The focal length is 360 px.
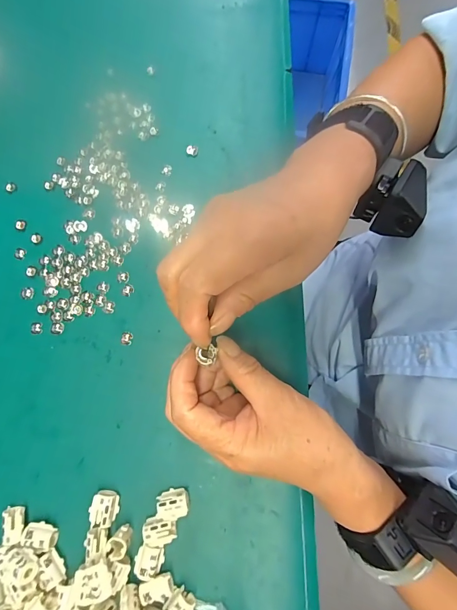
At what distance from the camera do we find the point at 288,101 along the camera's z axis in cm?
32.9

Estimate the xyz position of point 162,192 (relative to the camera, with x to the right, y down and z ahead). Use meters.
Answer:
(-0.056, -0.096, 0.312)

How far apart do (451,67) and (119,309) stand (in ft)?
0.998

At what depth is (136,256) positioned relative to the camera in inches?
12.02

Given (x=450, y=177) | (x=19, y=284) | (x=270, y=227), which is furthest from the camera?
(x=19, y=284)

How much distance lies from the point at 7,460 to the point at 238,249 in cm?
25.5

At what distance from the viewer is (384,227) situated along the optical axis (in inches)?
9.85

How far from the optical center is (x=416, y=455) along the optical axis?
0.814 ft

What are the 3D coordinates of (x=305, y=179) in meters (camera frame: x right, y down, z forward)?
(0.045, -0.073, 0.211)

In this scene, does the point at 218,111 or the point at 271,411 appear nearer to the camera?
the point at 271,411

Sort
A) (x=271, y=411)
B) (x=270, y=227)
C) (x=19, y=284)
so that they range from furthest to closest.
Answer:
(x=19, y=284) → (x=271, y=411) → (x=270, y=227)

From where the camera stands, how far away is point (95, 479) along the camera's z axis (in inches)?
10.90

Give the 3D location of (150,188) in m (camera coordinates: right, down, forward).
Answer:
(-0.067, -0.100, 0.313)

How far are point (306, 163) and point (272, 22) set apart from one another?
219 mm

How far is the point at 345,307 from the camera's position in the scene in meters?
0.422

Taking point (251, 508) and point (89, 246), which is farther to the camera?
point (89, 246)

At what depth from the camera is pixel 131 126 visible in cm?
32.2

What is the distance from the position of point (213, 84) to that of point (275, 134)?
0.071m

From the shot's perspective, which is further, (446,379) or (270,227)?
(446,379)

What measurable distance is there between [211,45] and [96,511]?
0.395 m

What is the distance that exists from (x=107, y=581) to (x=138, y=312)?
0.187 m

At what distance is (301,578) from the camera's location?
26.2 centimetres

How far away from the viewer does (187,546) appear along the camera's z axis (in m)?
0.265
